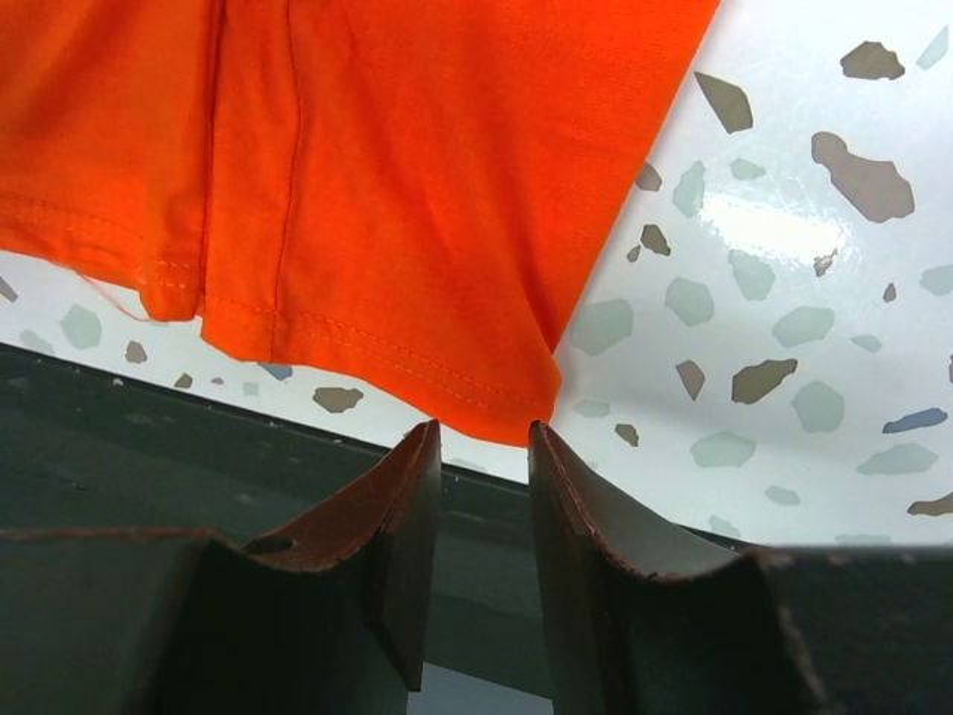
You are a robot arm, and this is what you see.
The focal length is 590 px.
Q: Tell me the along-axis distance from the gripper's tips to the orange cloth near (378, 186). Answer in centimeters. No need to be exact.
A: Along the gripper's pointing direction, the orange cloth near (378, 186) lies ahead of the fingertips by 6cm.
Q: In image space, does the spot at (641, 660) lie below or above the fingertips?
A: The spot at (641, 660) appears below the fingertips in the photo.
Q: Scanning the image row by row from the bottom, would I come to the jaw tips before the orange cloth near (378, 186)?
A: Yep.
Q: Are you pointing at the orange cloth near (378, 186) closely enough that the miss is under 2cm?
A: Nope
